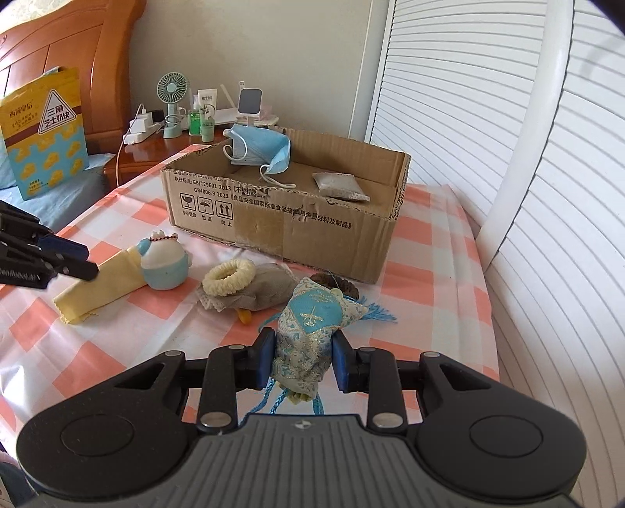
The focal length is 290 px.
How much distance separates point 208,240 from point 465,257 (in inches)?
12.77

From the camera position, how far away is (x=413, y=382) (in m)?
0.088

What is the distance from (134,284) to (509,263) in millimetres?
458

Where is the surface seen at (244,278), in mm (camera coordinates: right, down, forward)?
(-46, 8, 231)

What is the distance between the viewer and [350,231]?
252 millimetres

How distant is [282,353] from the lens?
13.0 centimetres

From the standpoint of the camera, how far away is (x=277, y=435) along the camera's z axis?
0.171 ft

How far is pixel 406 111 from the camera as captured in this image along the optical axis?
69.0 centimetres

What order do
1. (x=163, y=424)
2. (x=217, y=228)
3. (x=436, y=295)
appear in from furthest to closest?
1. (x=217, y=228)
2. (x=436, y=295)
3. (x=163, y=424)

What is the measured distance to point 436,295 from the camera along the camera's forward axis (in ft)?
0.930

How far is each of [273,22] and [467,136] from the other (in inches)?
30.54

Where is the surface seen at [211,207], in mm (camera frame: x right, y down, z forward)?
(-95, -64, 292)

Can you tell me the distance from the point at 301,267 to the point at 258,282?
0.229ft

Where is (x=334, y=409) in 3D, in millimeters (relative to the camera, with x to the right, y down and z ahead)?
(23, 100, 188)

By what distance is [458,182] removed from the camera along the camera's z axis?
0.498 meters

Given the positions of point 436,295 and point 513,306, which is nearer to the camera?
point 436,295

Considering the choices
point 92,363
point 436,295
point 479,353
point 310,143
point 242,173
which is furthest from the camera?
point 310,143

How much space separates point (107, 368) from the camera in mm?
188

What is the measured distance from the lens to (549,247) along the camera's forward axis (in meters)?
0.255

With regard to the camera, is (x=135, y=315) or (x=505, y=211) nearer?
(x=135, y=315)

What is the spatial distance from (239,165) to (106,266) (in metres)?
0.280

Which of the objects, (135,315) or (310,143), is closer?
(135,315)

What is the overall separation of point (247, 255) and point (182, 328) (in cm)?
11.1
